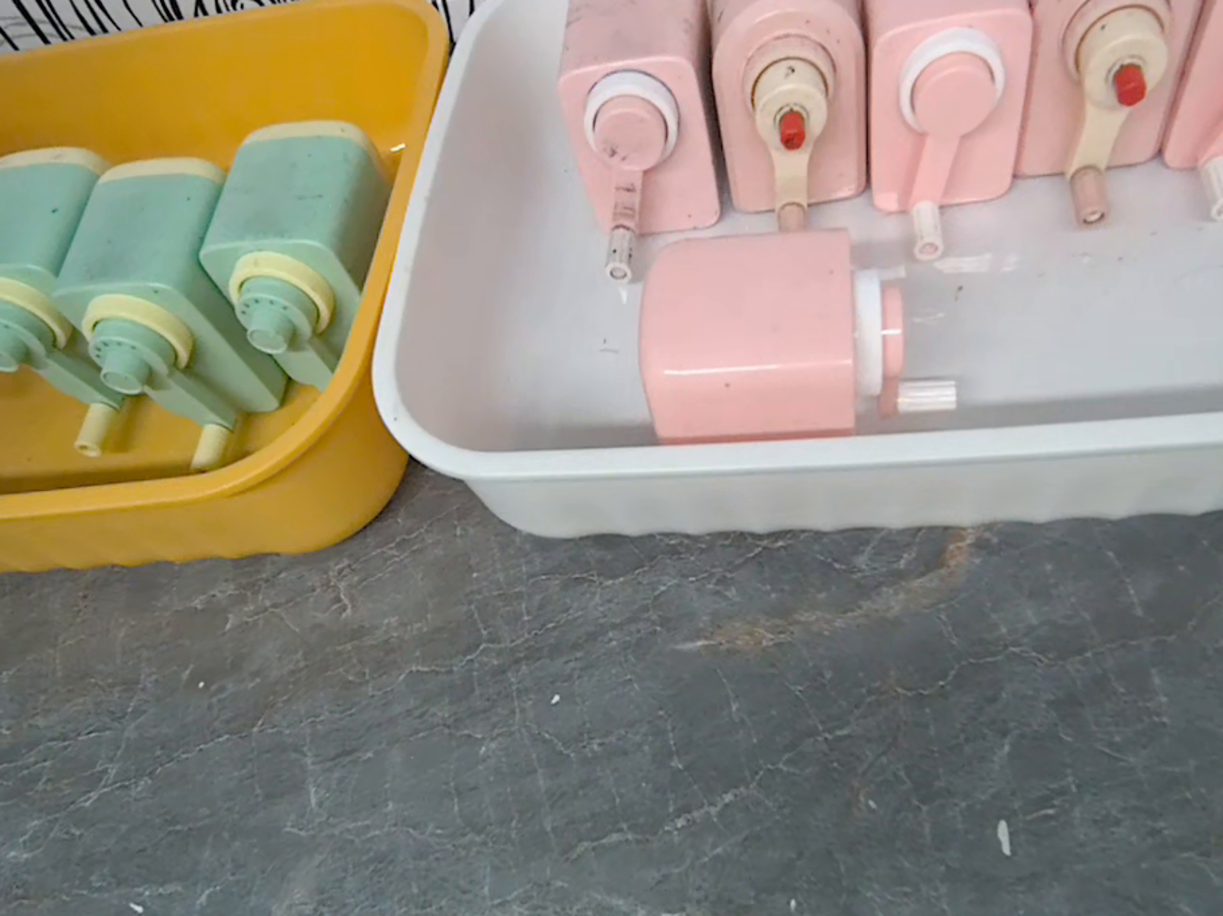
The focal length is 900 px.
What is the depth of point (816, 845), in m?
0.265
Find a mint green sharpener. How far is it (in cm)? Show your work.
Position in the image: (302, 205)
Opposite edges: (259, 348), (329, 122)
Span in pixels = √((329 - 259)² + (348 - 122)²) = 237 px
True span ≈ 8.5 cm
Distance = focal length · true span / span in pixels = 900 · 8.5 / 237 = 32.3 cm
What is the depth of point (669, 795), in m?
0.281
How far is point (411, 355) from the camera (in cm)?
29.6
